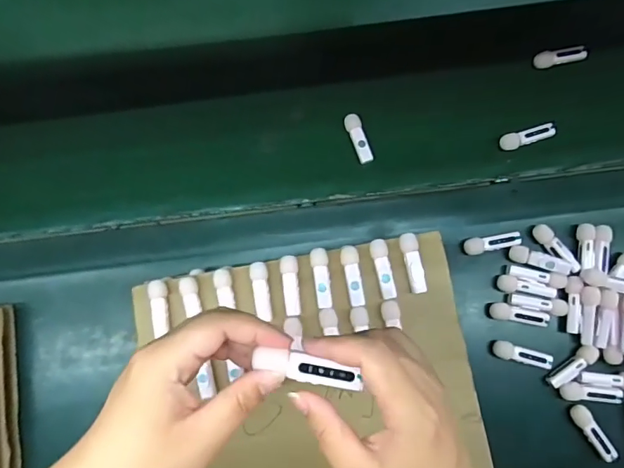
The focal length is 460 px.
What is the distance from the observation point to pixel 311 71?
0.662 meters

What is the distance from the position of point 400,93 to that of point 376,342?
423mm

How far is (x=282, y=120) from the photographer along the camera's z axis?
60.1cm

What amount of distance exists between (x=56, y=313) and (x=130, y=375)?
399 millimetres

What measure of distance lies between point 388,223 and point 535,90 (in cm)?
25.9

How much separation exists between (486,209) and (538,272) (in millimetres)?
94

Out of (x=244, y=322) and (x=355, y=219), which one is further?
(x=355, y=219)

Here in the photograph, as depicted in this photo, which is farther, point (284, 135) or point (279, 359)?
point (284, 135)

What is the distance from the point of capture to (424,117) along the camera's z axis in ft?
1.938

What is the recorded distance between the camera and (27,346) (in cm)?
56.4

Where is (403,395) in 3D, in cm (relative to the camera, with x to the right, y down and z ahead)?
(4.6, 8.2, 23.4)

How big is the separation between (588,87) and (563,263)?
237 millimetres

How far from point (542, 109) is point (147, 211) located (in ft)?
1.721

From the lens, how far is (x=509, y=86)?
1.953 feet

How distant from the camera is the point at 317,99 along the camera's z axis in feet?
1.931

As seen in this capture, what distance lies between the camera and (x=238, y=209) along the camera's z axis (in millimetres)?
579

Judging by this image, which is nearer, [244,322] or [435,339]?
[244,322]

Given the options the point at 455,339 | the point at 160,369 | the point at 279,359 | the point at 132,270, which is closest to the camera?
the point at 160,369

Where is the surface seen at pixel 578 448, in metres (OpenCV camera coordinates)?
(0.301, 0.242, 0.521)

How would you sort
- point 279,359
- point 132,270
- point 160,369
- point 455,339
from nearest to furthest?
point 160,369, point 279,359, point 455,339, point 132,270

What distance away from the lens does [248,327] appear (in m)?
0.254

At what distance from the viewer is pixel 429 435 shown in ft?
0.762

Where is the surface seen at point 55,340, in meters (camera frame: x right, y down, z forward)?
(-0.313, 0.130, 0.563)
